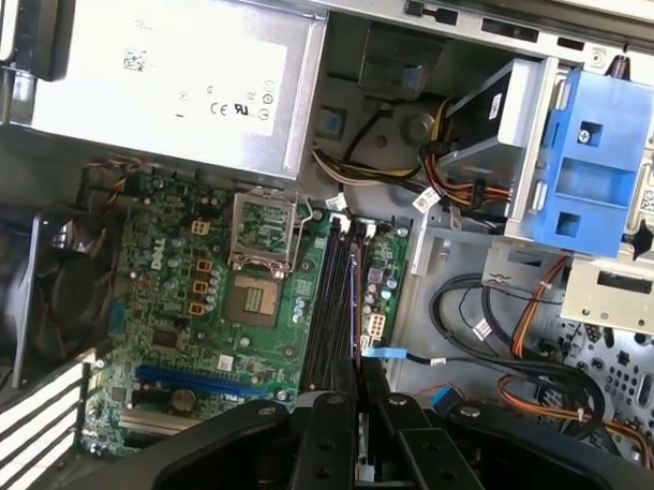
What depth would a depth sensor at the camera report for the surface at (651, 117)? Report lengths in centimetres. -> 20 centimetres.
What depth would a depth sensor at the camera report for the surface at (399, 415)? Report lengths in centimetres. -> 11 centimetres.
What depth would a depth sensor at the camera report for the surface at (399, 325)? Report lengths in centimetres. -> 37 centimetres.
